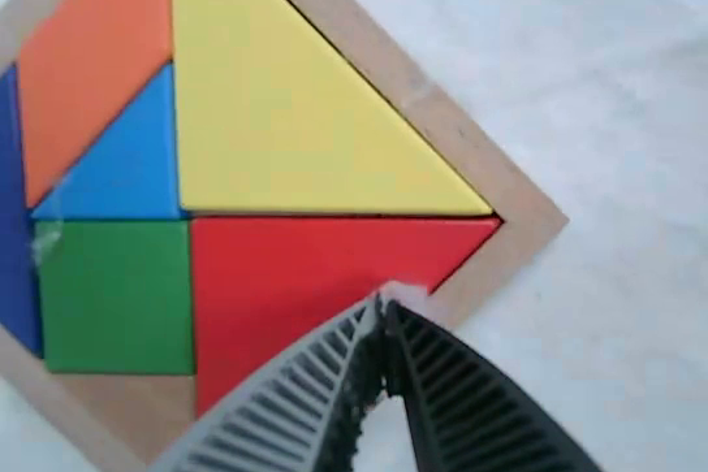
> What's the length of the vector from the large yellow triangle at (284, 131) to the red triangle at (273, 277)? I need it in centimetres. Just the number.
4
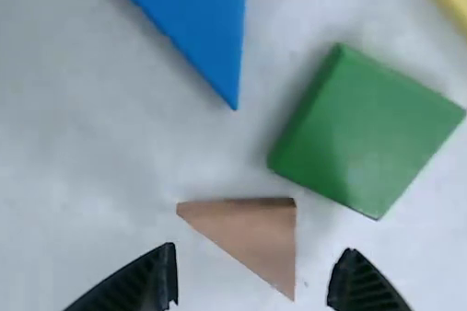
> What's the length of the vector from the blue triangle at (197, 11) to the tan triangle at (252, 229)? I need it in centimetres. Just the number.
6
